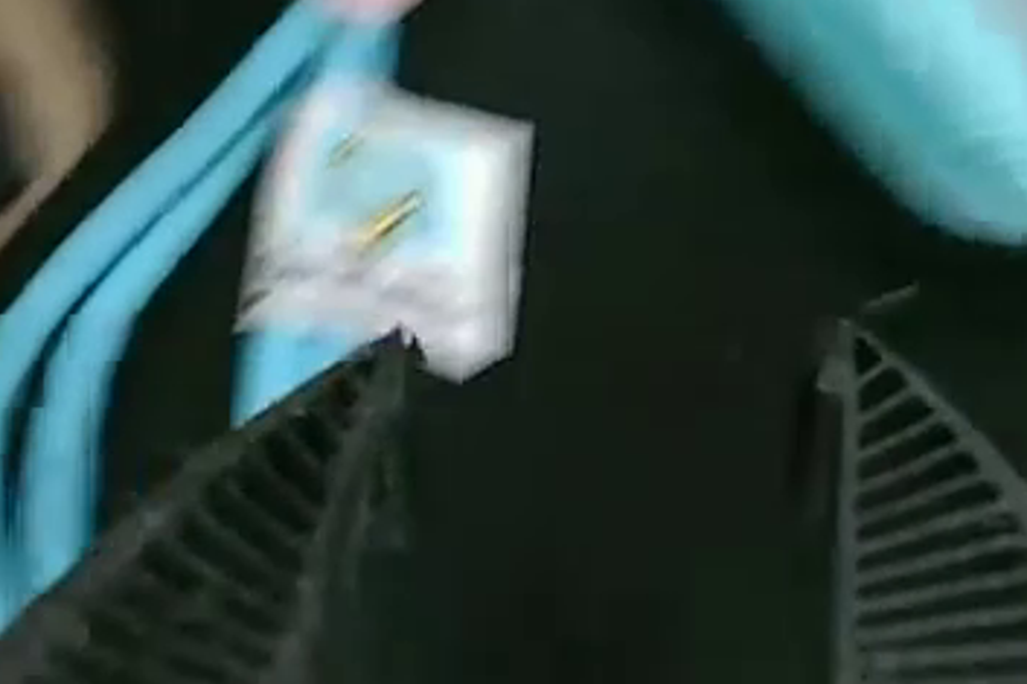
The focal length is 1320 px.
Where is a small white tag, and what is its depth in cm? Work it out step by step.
Pixel: (397, 193)
Opposite edges: (260, 192), (519, 259)
Size in pixels = √((519 - 260)² + (259 - 192)²) = 268 px
Physical size ≈ 3.3 cm
Distance from the camera = focal length × physical size / size in pixels = 1320 × 3.3 / 268 = 16.3 cm
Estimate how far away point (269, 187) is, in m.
0.162
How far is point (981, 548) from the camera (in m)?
0.101
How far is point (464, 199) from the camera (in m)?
0.164
